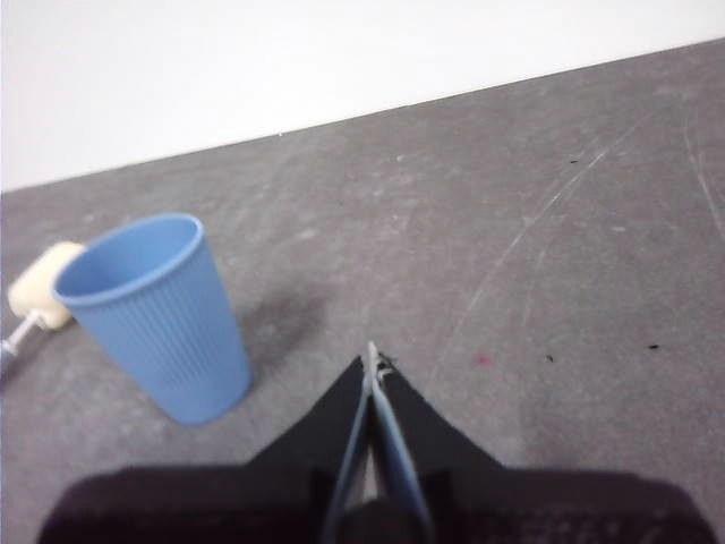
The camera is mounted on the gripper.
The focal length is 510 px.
Longest side of the cup — how long? (in inches) Round it.

5 inches

How much jaw opening does the cup require? (in inches) Round it.

3 inches

The cup — depth? (in inches) Round it.

10 inches

